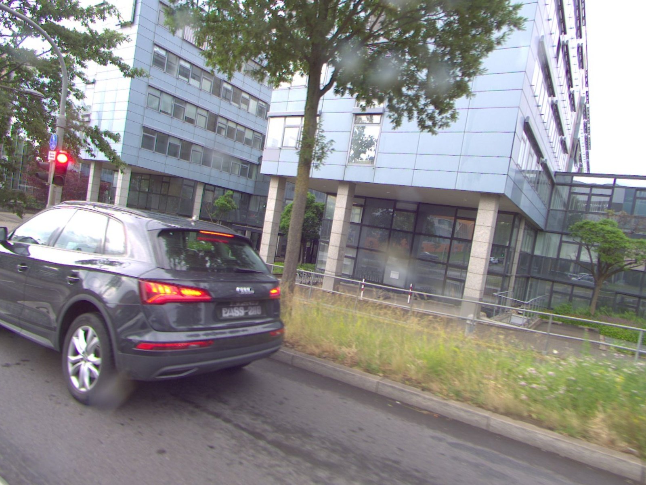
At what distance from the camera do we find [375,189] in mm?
22361

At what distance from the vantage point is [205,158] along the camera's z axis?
132 ft

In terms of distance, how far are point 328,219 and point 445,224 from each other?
863 cm

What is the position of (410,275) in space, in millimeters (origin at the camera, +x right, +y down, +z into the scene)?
(5515, 2027, 24897)

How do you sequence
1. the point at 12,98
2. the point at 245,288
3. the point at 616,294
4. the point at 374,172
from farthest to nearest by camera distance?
the point at 616,294
the point at 374,172
the point at 12,98
the point at 245,288

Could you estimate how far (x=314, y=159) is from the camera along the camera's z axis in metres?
6.97

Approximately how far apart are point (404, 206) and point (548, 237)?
1120 cm

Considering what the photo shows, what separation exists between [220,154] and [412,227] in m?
23.8

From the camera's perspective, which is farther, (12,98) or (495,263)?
(495,263)

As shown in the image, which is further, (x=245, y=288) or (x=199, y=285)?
(x=245, y=288)

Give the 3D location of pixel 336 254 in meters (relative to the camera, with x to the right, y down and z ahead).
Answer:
(0.76, 0.63, 21.30)

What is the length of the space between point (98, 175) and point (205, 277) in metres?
39.7

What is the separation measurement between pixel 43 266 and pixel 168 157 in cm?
3579

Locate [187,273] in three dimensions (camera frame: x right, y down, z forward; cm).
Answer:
(-110, 24, 326)

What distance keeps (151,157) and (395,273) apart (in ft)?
78.2

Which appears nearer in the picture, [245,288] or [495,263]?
[245,288]

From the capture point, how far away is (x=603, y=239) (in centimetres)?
1793

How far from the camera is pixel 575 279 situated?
27.3 meters

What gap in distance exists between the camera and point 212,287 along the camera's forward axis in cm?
336

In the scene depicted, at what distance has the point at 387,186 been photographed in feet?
66.5

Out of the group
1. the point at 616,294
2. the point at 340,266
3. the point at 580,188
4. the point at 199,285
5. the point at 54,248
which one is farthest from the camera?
the point at 580,188

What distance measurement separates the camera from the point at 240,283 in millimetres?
3541

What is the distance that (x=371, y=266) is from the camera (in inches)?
1045
